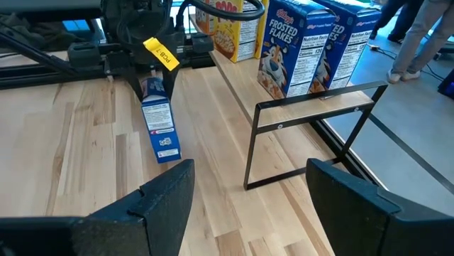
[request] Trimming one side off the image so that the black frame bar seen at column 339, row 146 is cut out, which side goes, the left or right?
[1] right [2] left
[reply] 1
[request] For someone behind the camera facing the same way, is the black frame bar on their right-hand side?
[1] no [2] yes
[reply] 2
